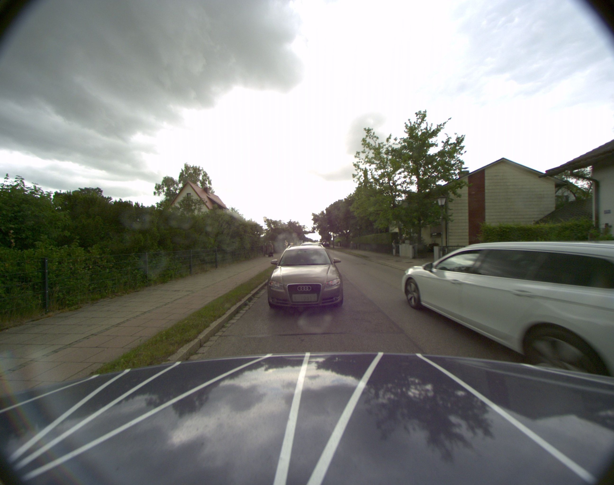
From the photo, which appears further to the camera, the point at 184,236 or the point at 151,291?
the point at 184,236

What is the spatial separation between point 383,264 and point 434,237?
11175mm

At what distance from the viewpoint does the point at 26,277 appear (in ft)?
13.9

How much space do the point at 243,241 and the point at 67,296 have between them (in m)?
11.9

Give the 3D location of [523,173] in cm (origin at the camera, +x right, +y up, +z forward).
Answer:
(1944, 640, 1951)

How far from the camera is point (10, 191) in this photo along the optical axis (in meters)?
4.95

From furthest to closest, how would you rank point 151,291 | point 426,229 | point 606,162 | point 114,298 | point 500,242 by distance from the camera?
point 426,229
point 500,242
point 606,162
point 151,291
point 114,298

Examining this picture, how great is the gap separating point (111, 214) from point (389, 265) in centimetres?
1420

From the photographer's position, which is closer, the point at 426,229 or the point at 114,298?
the point at 114,298

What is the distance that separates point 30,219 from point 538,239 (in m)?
21.2

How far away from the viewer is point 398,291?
7138 mm

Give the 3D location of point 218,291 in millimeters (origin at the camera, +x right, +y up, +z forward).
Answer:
(-2883, -1504, 6947)

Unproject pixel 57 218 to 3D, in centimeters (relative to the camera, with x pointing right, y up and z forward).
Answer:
(-643, 67, 553)

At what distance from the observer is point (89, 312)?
4854 mm

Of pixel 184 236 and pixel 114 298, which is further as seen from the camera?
pixel 184 236

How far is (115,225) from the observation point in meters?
6.89

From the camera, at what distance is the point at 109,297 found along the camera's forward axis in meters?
5.57

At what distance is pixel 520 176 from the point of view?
769 inches

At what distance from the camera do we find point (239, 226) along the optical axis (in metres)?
15.7

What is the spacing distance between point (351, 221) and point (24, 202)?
43.6 m

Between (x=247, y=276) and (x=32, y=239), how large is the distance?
6.38 m

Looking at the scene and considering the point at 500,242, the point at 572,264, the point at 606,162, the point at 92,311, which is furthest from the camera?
the point at 500,242

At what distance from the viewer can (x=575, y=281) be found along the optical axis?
1988 mm
